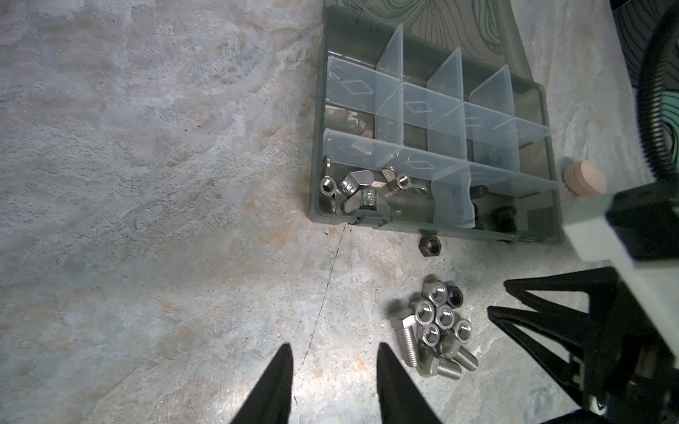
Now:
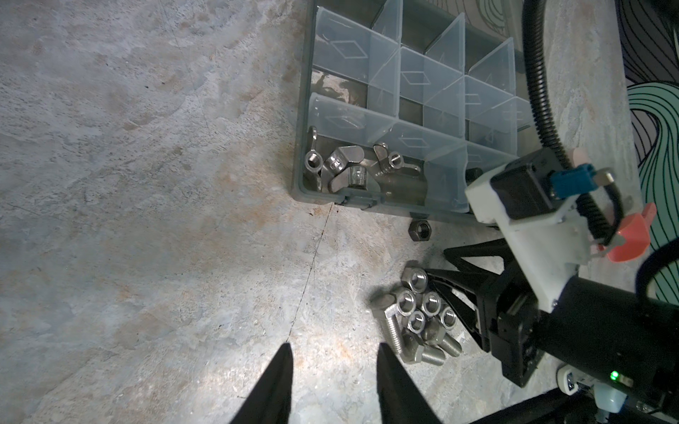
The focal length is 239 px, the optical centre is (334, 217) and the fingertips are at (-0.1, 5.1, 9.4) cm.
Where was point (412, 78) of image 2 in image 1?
[415, 107]
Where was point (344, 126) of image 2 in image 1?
[354, 153]
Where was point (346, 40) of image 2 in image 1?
[353, 80]
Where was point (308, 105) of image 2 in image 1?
[322, 138]
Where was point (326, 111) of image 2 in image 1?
[338, 142]
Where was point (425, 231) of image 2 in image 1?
[435, 246]
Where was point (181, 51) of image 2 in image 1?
[214, 98]
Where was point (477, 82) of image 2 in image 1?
[476, 107]
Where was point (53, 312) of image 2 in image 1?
[108, 325]
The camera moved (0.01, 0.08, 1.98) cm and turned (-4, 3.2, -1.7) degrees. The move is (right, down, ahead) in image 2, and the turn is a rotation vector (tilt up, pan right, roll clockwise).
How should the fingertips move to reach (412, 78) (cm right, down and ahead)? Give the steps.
Match in image 1: (415, 107)
Lens distortion: small, but non-square pixels can throw off triangulation
Depth ≈ 23.6 cm
Right of the camera ≈ 7.7 cm
Down from the camera ≈ -12.9 cm
From the fingertips = (right, down, depth) − fingertips = (7.7, -12.9, 23.6) − (-0.1, 5.1, 9.4) = (7.8, -18.0, 14.2) cm
Between the fingers? no
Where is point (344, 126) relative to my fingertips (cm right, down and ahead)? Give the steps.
Match in image 1: (354, 153)
Lens distortion: small
With the camera's turn undone = (354, 153) rotated by (4, -3.2, 1.7) degrees = (343, 135)
Parallax in y = 135 − 126 = 9 px, too small to triangulate
Depth ≈ 20.5 cm
Right of the camera ≈ 0.8 cm
Down from the camera ≈ -7.3 cm
From the fingertips = (right, down, depth) − fingertips = (0.8, -7.3, 20.5) − (-0.1, 5.1, 9.4) = (0.9, -12.4, 11.1) cm
Between the fingers? no
